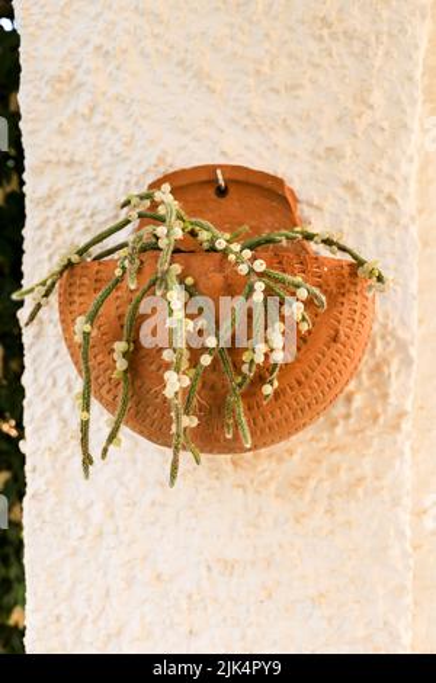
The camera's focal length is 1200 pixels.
Can the hand, opened 0.036 m, get around the cluster of white berries located at (298, 310)?
=> yes
What does the thin segmented stem located at (87, 371) measure across? Tell me briefly.
=> Something like 0.007 m.
Could a parallel gripper set to 0.5 m close around the half-moon shaped planter located at (214, 282)?
=> yes
Estimate depth: the half-moon shaped planter located at (214, 282). Tell me briefly.
=> The half-moon shaped planter located at (214, 282) sits about 0.948 m away.
How long is the thin segmented stem located at (87, 371) in actual size? Tell me briefly.
=> Around 0.165 m long.
Find the distance between the thin segmented stem located at (87, 371) and the half-moon shaped planter located at (214, 282). Tell me briefly.
=> My estimate is 0.122 m.
